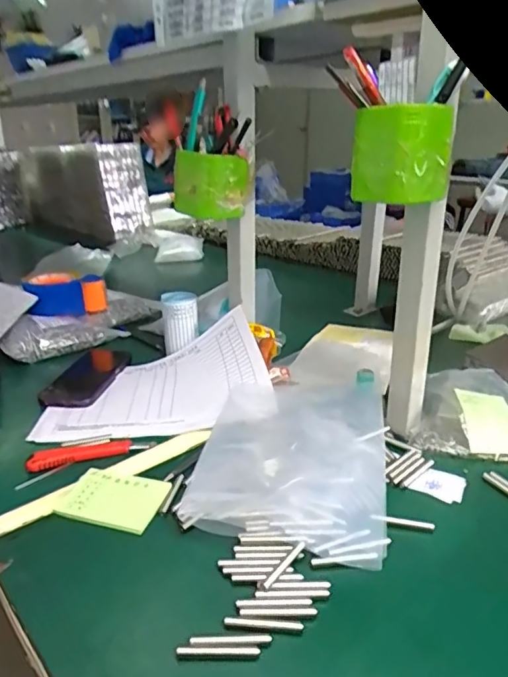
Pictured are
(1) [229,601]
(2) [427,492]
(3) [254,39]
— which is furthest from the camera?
(3) [254,39]

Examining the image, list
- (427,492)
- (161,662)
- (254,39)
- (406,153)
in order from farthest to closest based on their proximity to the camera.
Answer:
(254,39) > (427,492) > (406,153) > (161,662)

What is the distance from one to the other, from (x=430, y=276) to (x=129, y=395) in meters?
0.435

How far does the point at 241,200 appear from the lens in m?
0.724

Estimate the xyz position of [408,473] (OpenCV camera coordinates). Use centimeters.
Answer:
(16.4, 14.4, 56.3)

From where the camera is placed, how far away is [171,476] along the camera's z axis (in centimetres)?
56.3

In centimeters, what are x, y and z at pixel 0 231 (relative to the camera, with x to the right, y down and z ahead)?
(-106.4, -45.1, 221.9)

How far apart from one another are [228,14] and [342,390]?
1.589ft

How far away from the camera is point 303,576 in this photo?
1.440 feet

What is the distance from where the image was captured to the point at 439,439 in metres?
0.616

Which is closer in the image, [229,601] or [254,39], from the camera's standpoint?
[229,601]

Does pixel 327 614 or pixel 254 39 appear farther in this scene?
pixel 254 39

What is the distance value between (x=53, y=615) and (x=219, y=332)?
45.8 cm

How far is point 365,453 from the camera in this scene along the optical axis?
586mm

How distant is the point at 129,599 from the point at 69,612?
1.83 inches

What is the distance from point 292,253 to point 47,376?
0.836 metres

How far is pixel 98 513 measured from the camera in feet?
1.709

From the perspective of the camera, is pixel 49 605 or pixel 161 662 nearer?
pixel 161 662

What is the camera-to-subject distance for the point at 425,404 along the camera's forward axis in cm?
65.1

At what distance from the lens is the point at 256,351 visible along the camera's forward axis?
2.505 ft

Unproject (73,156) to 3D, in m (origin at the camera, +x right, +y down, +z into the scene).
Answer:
(-0.589, -0.596, 1.728)

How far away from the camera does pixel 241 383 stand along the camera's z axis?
2.345ft

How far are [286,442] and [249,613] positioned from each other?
0.210 m
